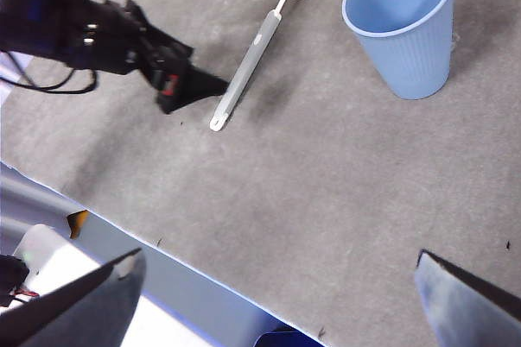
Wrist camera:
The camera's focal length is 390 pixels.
The blue ribbed cup seen at [400, 16] within 10 cm of the fingers' ends? Write 1 for yes and 0 for no.
0

